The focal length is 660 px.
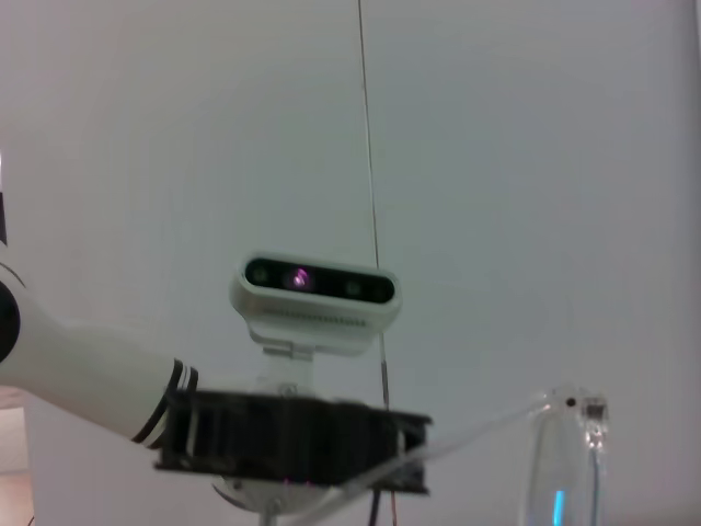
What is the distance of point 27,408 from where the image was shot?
2.295 feet

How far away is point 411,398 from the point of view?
726 mm

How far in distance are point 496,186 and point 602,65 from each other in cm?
16.1

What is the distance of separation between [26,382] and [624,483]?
638mm

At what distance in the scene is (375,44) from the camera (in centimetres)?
69.2

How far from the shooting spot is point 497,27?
688 millimetres

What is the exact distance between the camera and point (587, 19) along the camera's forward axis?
0.682m

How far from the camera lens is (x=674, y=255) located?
70.6 cm

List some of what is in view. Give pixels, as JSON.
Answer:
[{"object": "clear glasses", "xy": [566, 444]}]

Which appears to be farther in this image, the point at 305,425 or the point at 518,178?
the point at 518,178

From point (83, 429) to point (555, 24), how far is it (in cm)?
64.5

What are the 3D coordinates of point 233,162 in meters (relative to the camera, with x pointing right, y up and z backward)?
(-0.131, 0.107, -0.699)

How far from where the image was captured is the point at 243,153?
0.699 meters

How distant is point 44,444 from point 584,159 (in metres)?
0.639

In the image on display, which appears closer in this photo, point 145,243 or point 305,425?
point 305,425

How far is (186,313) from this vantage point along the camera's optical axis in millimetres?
708

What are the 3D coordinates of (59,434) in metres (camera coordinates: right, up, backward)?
(-0.312, -0.178, -0.700)
